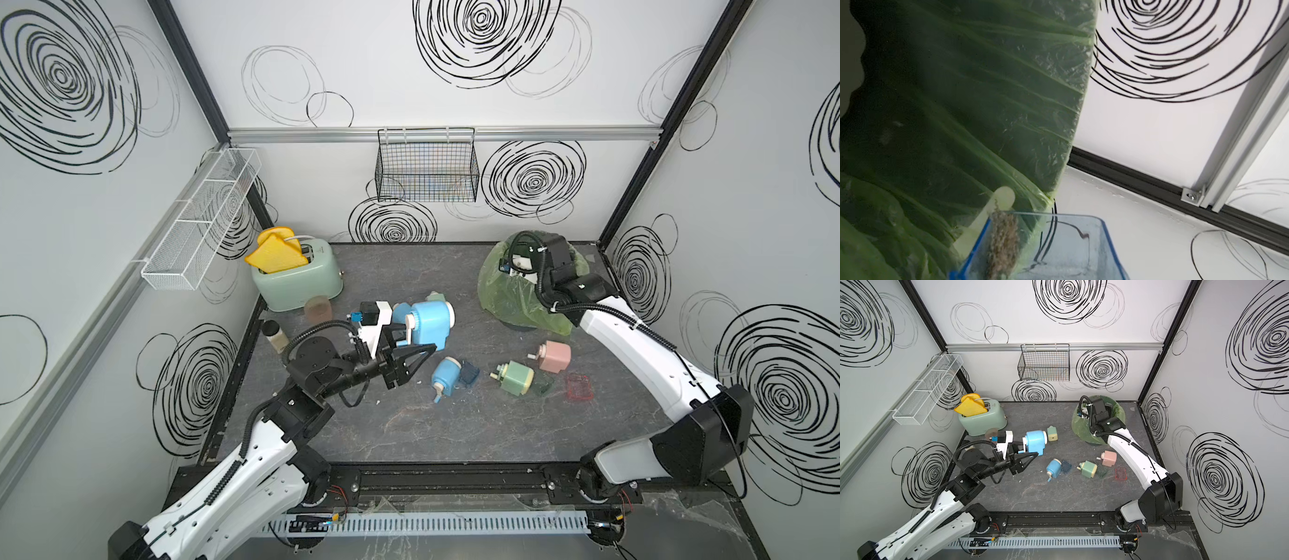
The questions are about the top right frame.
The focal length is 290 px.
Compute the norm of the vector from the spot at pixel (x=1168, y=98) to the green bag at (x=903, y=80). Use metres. The green bag at (x=903, y=80) lies at a distance from the spot at pixel (x=1168, y=98) of about 0.372 metres.
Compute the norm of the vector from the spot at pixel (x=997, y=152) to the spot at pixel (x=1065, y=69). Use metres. The spot at pixel (x=1065, y=69) lies at a distance from the spot at pixel (x=997, y=152) of about 0.079 metres.
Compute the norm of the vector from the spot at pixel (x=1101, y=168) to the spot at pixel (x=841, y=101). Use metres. The spot at pixel (x=841, y=101) lies at a distance from the spot at pixel (x=1101, y=168) of about 0.451 metres.
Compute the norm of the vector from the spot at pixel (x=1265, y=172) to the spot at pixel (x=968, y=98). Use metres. The spot at pixel (x=968, y=98) lies at a distance from the spot at pixel (x=1265, y=172) of about 0.457 metres.
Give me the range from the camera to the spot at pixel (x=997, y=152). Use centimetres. In camera coordinates, the spot at pixel (x=997, y=152) has a depth of 22.4 centimetres.
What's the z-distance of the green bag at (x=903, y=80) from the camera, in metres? The distance between the lens and the green bag at (x=903, y=80) is 0.247 metres.
